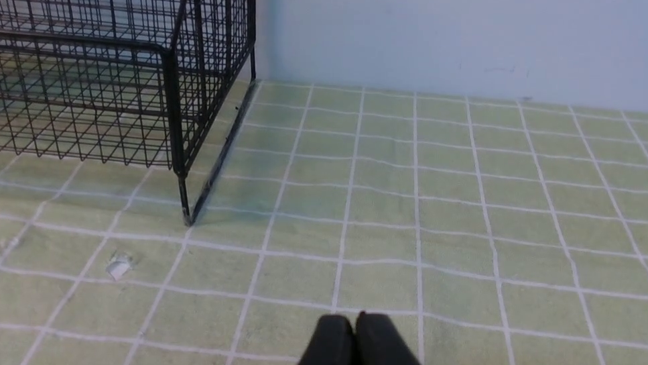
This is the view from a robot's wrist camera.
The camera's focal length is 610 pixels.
Under 220 millimeters from the camera, pixel <544, 339>?
[A] No [B] Yes
[A] No
What distance is pixel <237, 190> from the camera at?
[A] 274 millimeters [B] 157 millimeters [C] 89 millimeters [D] 481 millimeters
[D] 481 millimeters
Can you see whether pixel <210, 316> or pixel <50, 196> is farther from the camera?
[A] pixel <50, 196> [B] pixel <210, 316>
[A] pixel <50, 196>
Using depth, how far is pixel <146, 253> from pixel <544, 339>?
[A] 259 millimeters [B] 129 millimeters
[A] 259 millimeters
Do you think pixel <143, 124> or pixel <146, 253> is closer to the camera?
[A] pixel <143, 124> [B] pixel <146, 253>
[B] pixel <146, 253>
So how far away from us is pixel <234, 278> in this picture?
[A] 192 millimeters [B] 794 millimeters [C] 390 millimeters [D] 1616 millimeters
[C] 390 millimeters
how far apart pixel <50, 196> and pixel <234, 278>
[A] 77 millimeters [B] 354 millimeters [C] 165 millimeters
[C] 165 millimeters
